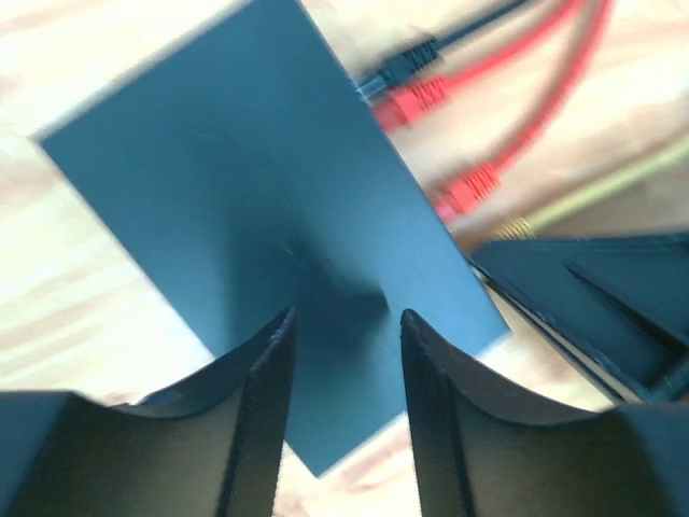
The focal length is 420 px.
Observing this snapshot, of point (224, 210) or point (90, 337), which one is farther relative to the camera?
point (90, 337)

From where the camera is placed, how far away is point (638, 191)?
0.663ft

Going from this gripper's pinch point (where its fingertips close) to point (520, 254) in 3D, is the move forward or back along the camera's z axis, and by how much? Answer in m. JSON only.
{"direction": "forward", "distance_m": 0.019}

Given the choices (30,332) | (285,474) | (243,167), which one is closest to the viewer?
(243,167)

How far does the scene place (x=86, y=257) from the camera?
166 mm

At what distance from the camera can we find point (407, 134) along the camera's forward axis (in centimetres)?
18.0

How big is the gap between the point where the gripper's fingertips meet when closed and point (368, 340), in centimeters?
1.8

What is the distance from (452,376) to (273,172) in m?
0.095

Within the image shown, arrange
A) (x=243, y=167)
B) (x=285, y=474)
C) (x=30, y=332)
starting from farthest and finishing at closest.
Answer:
(x=285, y=474)
(x=30, y=332)
(x=243, y=167)

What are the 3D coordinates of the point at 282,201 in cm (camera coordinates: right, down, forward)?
(-2.5, -2.1, 15.0)

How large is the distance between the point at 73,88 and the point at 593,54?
220mm

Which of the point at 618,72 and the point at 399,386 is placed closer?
the point at 399,386

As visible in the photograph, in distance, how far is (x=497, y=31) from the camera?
7.14 inches

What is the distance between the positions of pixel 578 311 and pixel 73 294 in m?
0.196

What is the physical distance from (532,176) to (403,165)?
2.90 inches

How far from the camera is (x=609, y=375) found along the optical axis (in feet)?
0.454

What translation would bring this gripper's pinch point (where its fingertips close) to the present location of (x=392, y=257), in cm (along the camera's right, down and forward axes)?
(1.6, -2.2, 1.1)

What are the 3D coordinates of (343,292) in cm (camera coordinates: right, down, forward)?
(-0.3, 1.2, 15.8)

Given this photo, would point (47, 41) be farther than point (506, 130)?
No

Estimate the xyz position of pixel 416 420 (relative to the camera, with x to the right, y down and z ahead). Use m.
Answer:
(0.018, 0.044, 0.117)

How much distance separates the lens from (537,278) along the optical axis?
164 mm

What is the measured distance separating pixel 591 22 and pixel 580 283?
122 mm

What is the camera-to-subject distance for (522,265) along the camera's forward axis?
0.548 feet

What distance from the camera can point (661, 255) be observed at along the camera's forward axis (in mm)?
150

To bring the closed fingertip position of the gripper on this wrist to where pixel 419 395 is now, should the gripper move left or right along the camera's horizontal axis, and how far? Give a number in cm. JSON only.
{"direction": "right", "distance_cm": 1.9}

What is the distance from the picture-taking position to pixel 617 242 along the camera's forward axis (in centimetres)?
15.4

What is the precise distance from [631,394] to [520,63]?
14.1 centimetres
